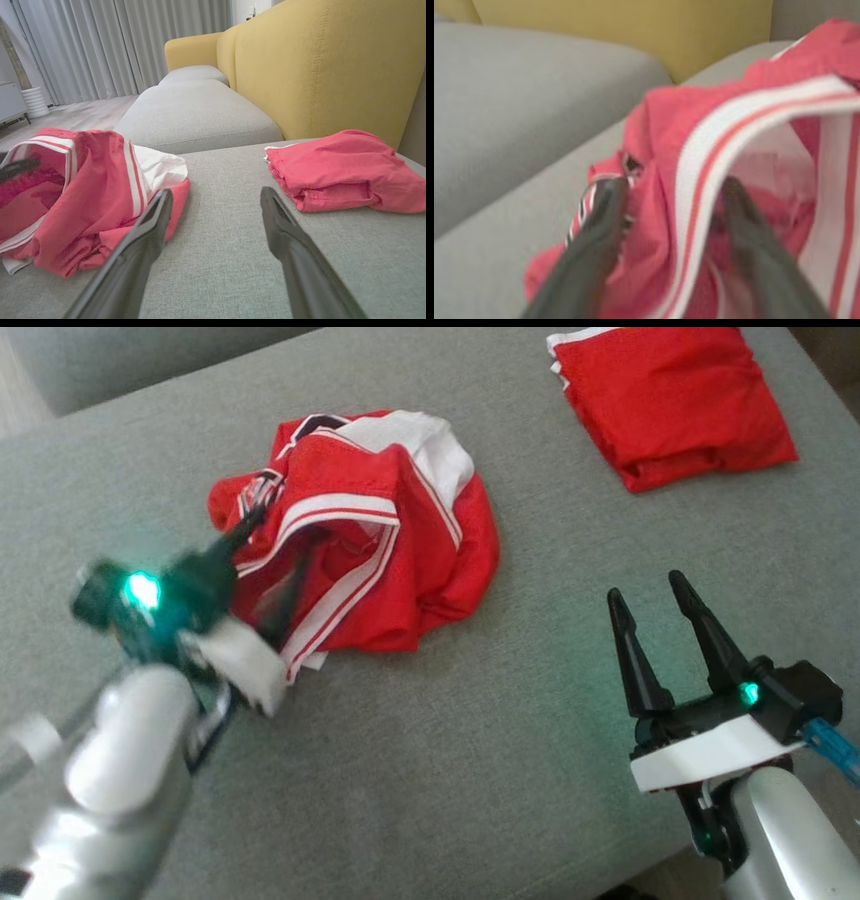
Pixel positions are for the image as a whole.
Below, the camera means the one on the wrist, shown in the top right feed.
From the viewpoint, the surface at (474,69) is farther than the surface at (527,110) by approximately 11cm.
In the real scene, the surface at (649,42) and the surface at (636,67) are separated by 15cm, point to point.
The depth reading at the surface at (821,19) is 70cm.
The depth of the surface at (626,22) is 73cm.
